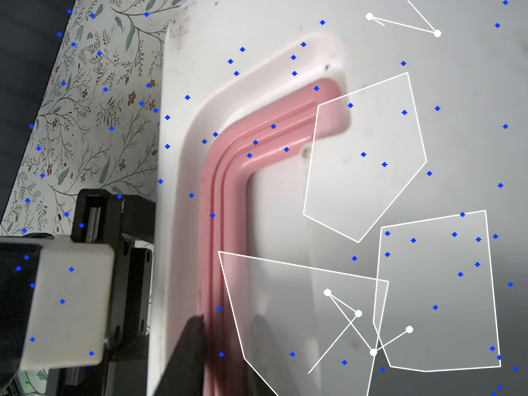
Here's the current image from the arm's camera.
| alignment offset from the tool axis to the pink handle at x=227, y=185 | 0.1 cm to the right and 3.3 cm up |
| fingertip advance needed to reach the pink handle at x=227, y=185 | 2.8 cm |
